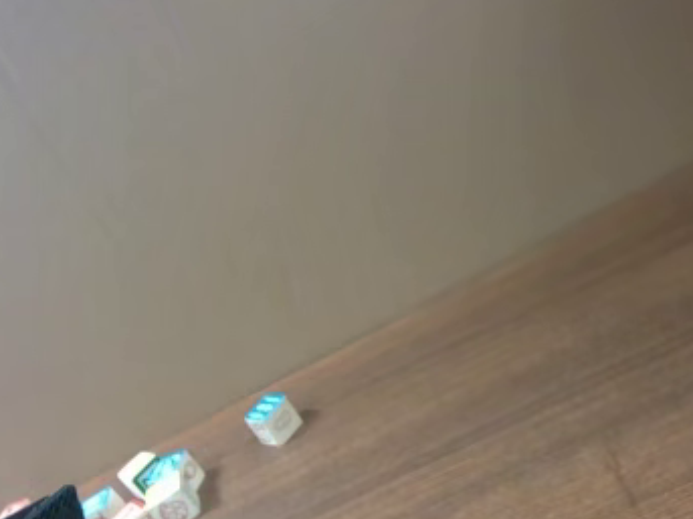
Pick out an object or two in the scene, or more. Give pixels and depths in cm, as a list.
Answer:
- wooden table (669, 390): 35.4 cm
- beige wall (263, 130): 58.0 cm

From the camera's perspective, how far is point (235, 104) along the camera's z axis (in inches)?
22.56

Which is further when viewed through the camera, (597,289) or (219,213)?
(219,213)

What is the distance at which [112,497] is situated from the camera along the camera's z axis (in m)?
0.561

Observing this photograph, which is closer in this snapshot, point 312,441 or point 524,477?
point 524,477

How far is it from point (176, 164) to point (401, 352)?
0.837 feet

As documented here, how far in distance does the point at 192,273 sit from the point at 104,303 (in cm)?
9.0

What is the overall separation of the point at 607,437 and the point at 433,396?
15.2 centimetres

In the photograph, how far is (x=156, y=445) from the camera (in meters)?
0.682

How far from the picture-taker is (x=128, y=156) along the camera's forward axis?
0.588 metres

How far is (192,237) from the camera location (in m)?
0.612

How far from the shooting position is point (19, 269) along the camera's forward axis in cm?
62.2

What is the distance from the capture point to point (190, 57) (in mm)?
560

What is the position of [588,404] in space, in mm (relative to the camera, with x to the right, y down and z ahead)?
(147, 88, 381)

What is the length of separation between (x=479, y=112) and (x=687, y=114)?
19.2 centimetres

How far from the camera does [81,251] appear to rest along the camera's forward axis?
61.6 centimetres

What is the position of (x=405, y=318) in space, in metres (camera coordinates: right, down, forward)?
(0.057, 0.056, 0.623)
